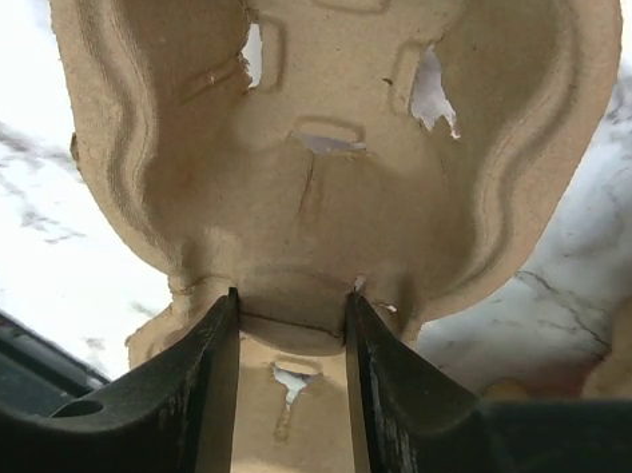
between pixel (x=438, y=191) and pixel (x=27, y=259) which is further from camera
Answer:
pixel (x=27, y=259)
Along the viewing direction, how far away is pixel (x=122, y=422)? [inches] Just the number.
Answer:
2.5
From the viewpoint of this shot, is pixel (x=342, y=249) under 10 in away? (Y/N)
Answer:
Y
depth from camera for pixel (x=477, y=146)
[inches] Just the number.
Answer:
4.4
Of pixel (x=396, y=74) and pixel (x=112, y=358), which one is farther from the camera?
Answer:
pixel (x=112, y=358)
